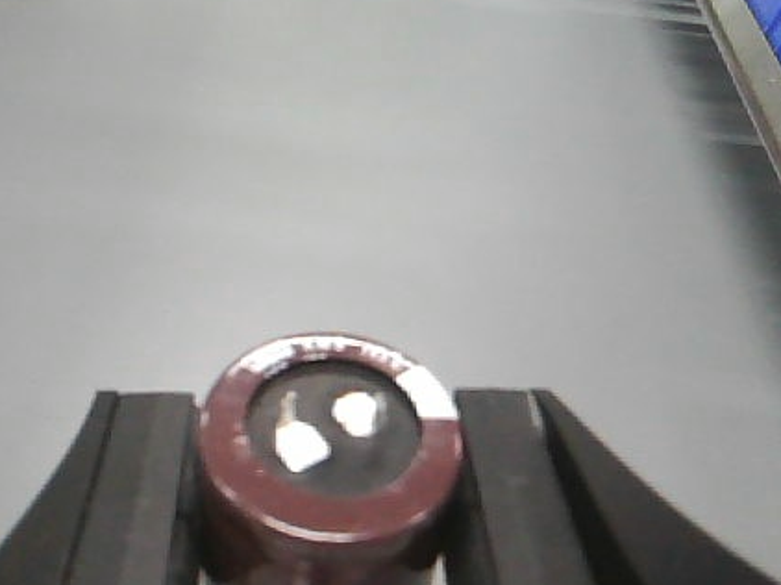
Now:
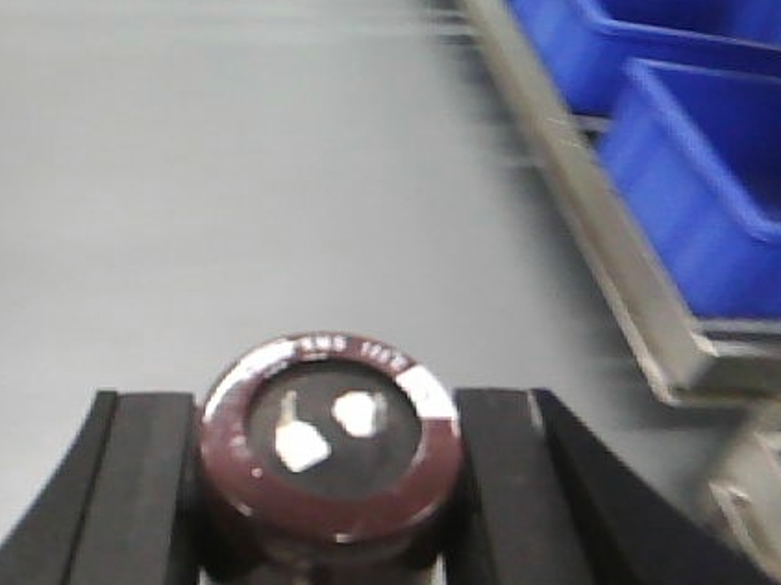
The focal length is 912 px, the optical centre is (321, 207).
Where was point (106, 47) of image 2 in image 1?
out of view
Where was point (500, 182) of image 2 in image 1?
[699, 151]
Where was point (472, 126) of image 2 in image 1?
[678, 100]
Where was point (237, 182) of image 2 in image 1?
[449, 116]
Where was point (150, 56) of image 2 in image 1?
[383, 5]
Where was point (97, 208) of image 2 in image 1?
[325, 120]
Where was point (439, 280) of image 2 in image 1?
[626, 224]
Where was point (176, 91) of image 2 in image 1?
[403, 36]
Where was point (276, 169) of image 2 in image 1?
[485, 111]
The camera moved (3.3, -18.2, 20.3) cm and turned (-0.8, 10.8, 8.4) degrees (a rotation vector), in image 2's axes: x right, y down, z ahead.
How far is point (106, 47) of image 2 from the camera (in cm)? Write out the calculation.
In image 1: out of view, so can't triangulate
Depth ≈ 205.2 cm
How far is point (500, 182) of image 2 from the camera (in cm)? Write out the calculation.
In image 1: (699, 151)
Lens distortion: small
Without the rotation = (699, 151) rotated by (0.8, -10.8, -8.4) degrees = (499, 102)
Disparity in y = 102 - 182 = -80 px
Pixels from centre = 102 - 207 = -105 px
Depth = (focal length · move down - pixels from centre · move ahead) / disparity = (912 · (-18.2) - (-105) · 20.3) / (-80) = (-16598.4 - (-2131.5)) / (-80) = -14466.9 / (-80) = 180.8 cm
